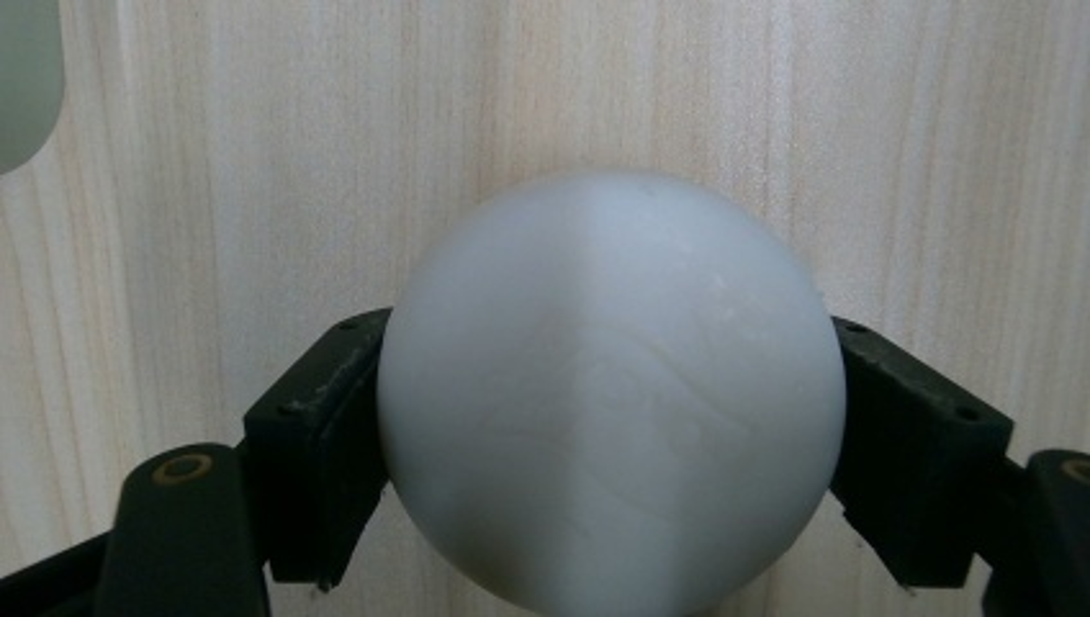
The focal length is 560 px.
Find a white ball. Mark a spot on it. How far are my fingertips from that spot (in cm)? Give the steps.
Where the fingertips would meet: pixel (592, 345), depth ≈ 11.4 cm
White ball: pixel (610, 371), depth ≈ 6.4 cm
Ahead = object depth − fingertip depth = 6.4 − 11.4 = -5.0 cm
Right of the fingertips ≈ -0.2 cm
Down from the fingertips ≈ 0.0 cm
Total distance = √(ahead² + right² + down²) = √((-5.0)² + (-0.2)² + 0.0²) = 5.0 cm
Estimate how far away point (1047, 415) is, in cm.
11.1
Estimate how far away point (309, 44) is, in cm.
10.2
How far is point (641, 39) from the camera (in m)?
0.10
